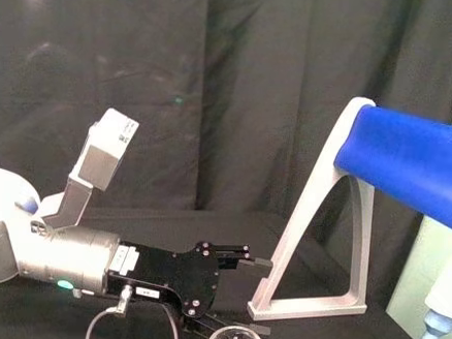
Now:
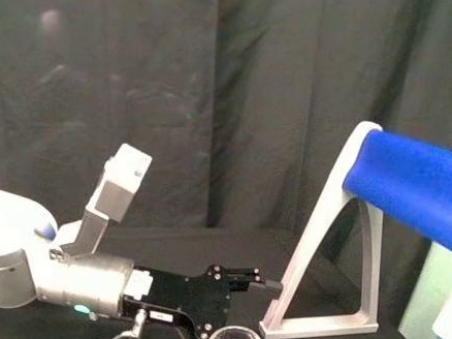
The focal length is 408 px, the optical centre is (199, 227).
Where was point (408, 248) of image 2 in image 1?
[396, 233]
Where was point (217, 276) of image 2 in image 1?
[205, 252]
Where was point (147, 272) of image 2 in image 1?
[133, 247]
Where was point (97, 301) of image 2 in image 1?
[81, 276]
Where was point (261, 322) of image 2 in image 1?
[250, 303]
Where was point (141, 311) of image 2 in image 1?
[127, 287]
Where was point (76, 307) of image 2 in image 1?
[60, 283]
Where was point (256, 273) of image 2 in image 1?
[245, 250]
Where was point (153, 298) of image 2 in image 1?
[139, 274]
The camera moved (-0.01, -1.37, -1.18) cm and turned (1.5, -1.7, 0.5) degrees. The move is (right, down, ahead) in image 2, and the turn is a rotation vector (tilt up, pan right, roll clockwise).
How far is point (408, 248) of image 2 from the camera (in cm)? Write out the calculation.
Same point in image 1: (396, 233)
Lens distortion: small
With the camera's turn undone = (396, 233) rotated by (-1.5, 1.7, -0.5) degrees = (411, 242)
Parallax in y = 242 − 248 = -6 px, too small to triangulate
Depth ≈ 89.8 cm
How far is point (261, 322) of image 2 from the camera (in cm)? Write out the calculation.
Same point in image 1: (250, 303)
Lens distortion: small
With the camera's turn undone = (250, 303) rotated by (-1.5, 1.7, -0.5) degrees = (263, 314)
Parallax in y = 314 − 322 = -8 px, too small to triangulate
Depth ≈ 54.3 cm
